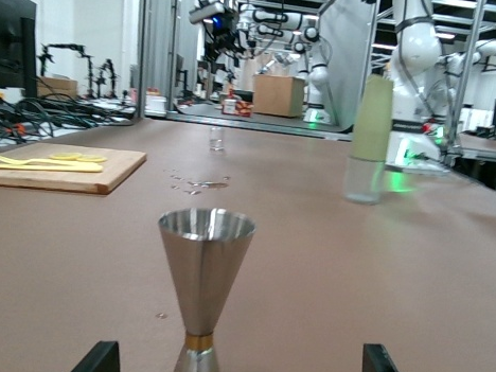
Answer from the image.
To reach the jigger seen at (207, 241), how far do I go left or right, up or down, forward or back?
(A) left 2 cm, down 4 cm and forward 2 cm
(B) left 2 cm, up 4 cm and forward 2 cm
(B)
